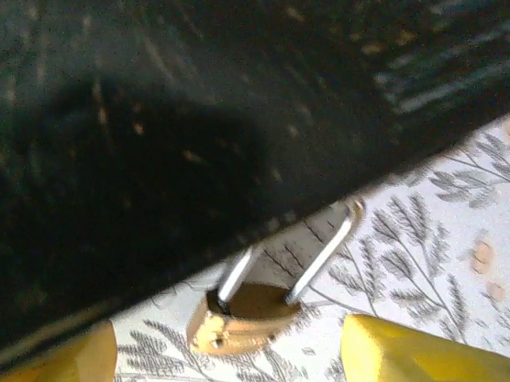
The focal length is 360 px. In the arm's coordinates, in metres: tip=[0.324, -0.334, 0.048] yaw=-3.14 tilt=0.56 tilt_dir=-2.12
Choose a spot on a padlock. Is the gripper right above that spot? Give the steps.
Padlock: at (240, 316)
Going straight down, the gripper lands at: (220, 325)
Offset right in the image ≈ 0.006 m
Offset up in the image ≈ 0.002 m
Image right, in the arm's axes = (cos(yaw), sin(yaw)) = (cos(-3.14), sin(-3.14)) = (-1.000, -0.002)
Image up, in the arm's axes = (-sin(yaw), cos(yaw)) = (0.002, -1.000)
Move = offset right · image right + offset up · image up = 0.006 · (-1.000, -0.002) + 0.002 · (0.002, -1.000) = (-0.006, -0.002) m
New position = tip + move = (0.324, -0.334) + (-0.006, -0.002) = (0.318, -0.336) m
Distance to move = √((-0.006)² + (-0.002)²) = 0.006 m
Lined up (within 0.02 m)? 0.006 < 0.02, so yes
